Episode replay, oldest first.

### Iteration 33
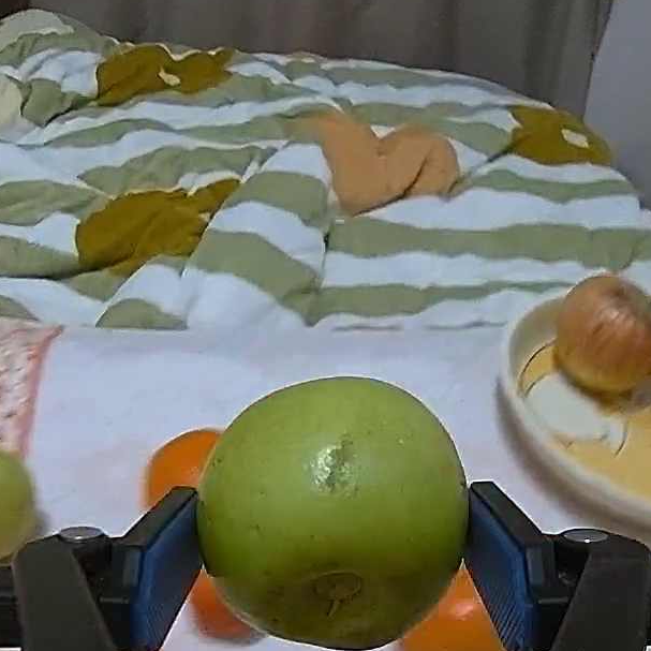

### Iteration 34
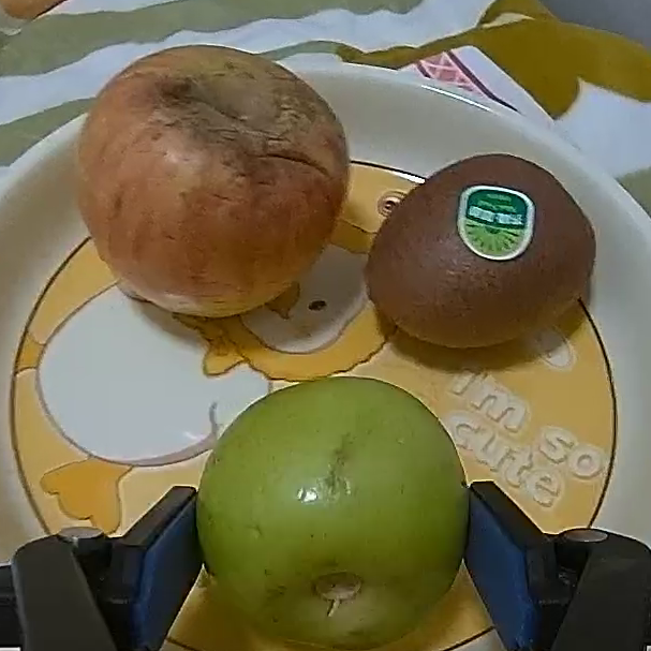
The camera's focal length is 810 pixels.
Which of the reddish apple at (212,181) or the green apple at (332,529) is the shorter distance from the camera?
The green apple.
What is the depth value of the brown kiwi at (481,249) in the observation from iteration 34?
Depth: 193 millimetres.
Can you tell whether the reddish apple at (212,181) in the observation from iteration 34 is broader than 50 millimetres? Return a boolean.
True
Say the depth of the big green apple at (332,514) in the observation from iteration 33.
Looks like 125 millimetres.
